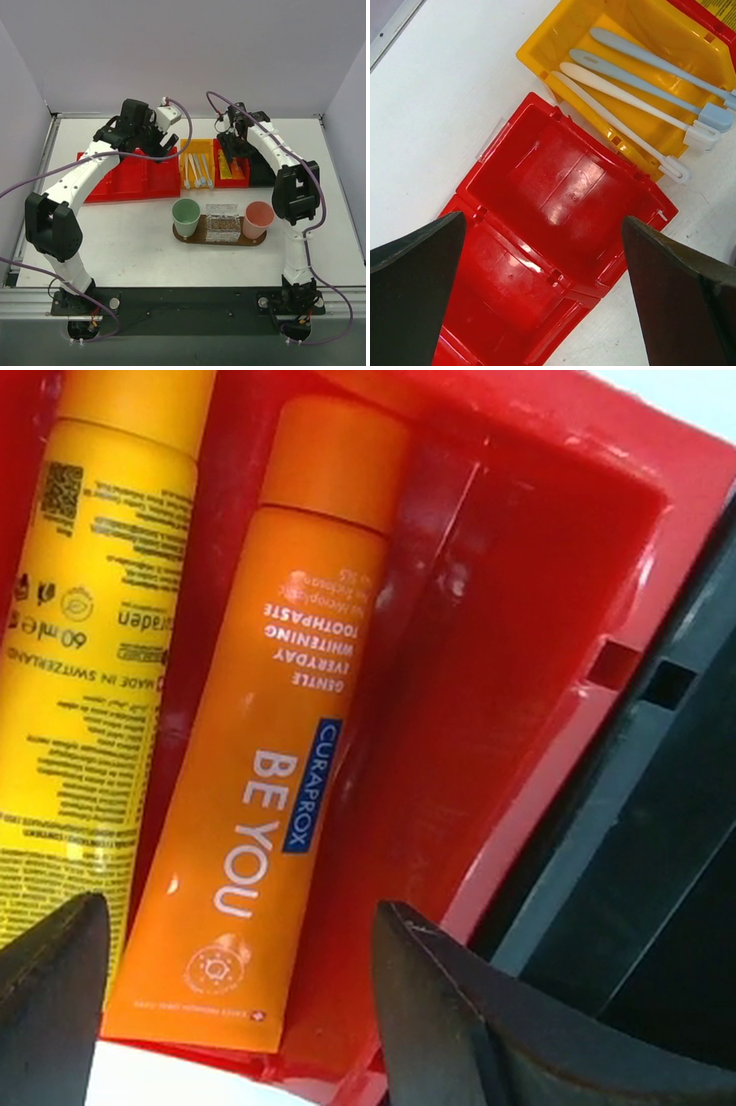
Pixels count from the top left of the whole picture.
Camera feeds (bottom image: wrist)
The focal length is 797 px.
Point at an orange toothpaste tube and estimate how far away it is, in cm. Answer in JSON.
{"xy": [267, 735], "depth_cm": 16.8}
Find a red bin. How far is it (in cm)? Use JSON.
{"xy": [518, 634], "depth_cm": 14.6}
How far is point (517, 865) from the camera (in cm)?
14.5
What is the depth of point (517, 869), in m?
0.144
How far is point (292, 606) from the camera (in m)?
0.160
